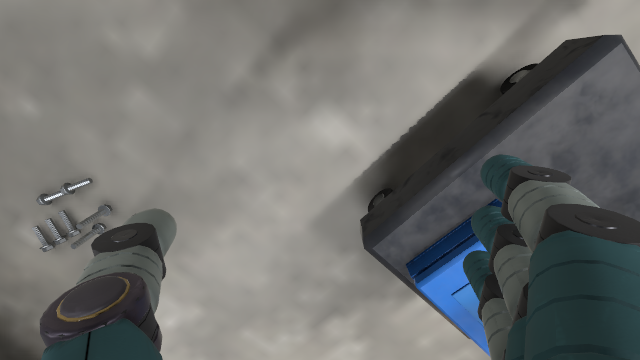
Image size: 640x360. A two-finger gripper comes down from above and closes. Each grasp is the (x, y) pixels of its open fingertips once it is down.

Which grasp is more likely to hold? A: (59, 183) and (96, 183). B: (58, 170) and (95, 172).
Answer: A

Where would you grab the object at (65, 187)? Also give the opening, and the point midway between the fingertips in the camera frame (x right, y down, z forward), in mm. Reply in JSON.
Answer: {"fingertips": [[52, 181], [87, 196]], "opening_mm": 75, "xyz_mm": [-552, 20, 628]}

